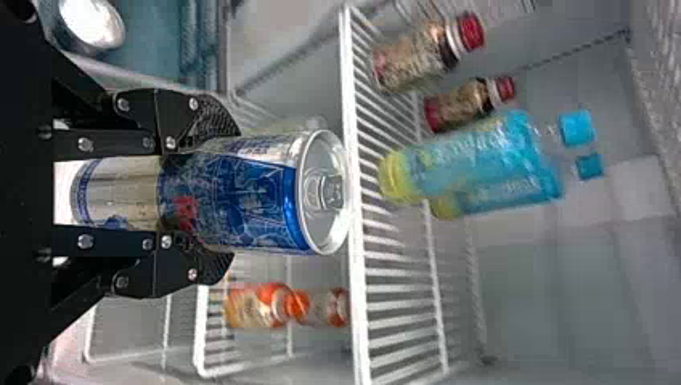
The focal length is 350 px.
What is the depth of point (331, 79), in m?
0.584
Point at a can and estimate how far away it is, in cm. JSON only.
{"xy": [251, 193], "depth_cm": 15.1}
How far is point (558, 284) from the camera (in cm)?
52.2
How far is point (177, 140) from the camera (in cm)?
15.9
